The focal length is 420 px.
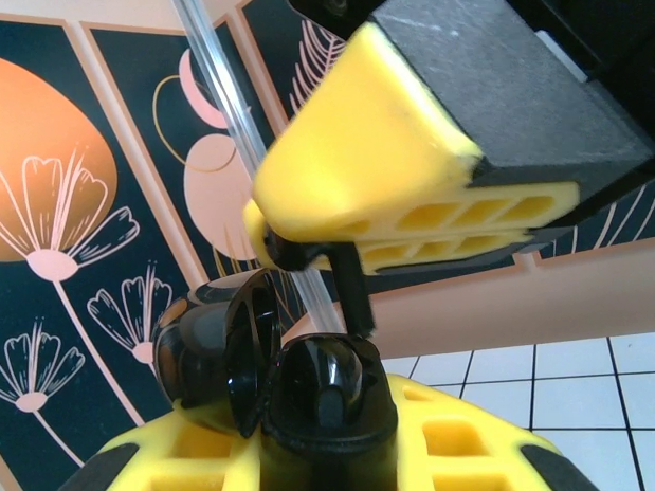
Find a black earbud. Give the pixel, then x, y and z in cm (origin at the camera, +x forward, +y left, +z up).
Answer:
(352, 294), at (8.5, -0.5, -1.0)

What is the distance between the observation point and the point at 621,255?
640 mm

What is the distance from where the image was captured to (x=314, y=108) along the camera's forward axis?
77 millimetres

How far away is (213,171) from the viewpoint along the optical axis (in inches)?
30.72

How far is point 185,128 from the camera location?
2.455 ft

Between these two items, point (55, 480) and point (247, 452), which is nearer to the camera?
point (247, 452)

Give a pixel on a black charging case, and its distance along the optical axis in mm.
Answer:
(325,397), 69 mm

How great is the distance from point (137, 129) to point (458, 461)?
0.715 m

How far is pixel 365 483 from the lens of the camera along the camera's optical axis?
6.4cm

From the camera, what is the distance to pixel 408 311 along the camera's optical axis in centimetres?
84.2

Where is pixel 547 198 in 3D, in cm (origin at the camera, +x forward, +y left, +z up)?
(8.2, -4.3, 0.9)

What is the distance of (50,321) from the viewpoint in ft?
1.628

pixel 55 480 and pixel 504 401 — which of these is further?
pixel 504 401

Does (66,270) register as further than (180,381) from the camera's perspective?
Yes

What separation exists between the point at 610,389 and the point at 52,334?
68.9 centimetres

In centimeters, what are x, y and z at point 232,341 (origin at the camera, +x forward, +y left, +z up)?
(7.1, 1.6, -1.6)

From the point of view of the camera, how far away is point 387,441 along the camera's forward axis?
66mm

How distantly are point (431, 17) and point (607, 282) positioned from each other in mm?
728

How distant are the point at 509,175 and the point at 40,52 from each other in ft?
2.294
